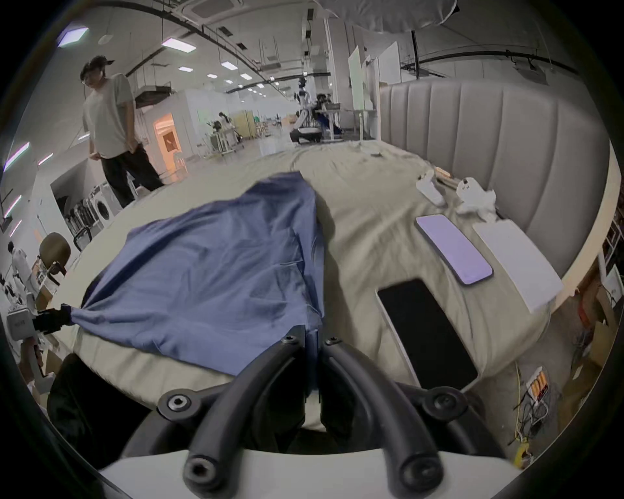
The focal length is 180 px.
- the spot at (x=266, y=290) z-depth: 0.22 m
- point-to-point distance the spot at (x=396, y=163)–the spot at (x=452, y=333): 0.60 m
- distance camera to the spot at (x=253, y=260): 0.27 m
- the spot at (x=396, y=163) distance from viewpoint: 0.57 m
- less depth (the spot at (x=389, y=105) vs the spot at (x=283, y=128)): the spot at (x=389, y=105)
